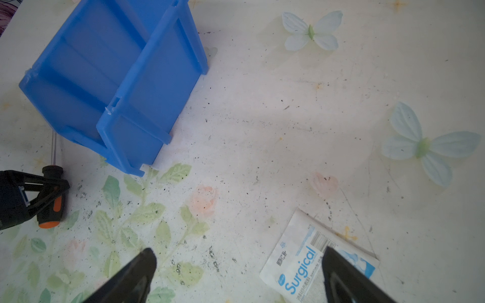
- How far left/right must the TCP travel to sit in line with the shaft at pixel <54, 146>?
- Left: 13.8 in
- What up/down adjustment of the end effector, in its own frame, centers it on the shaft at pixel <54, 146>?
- Down: 1.6 in
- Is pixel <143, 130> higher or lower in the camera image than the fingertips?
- Higher
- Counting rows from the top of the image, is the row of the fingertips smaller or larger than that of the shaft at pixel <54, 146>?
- Larger
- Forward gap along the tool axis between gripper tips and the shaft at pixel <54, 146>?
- 9.7 in
